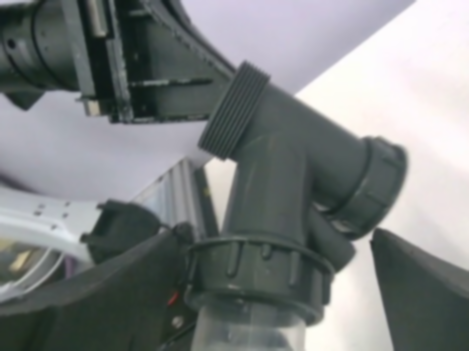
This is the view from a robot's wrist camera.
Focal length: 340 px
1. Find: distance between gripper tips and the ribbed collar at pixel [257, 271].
~1.0 inches
